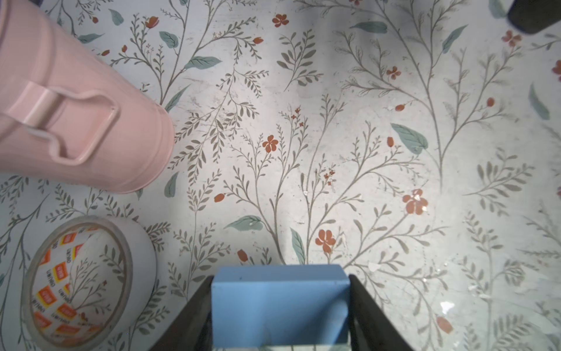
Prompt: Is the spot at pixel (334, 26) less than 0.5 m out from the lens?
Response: Yes.

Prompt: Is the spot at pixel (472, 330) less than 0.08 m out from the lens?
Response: No.

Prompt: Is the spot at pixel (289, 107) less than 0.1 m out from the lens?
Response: No.

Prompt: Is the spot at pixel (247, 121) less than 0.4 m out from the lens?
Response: Yes.

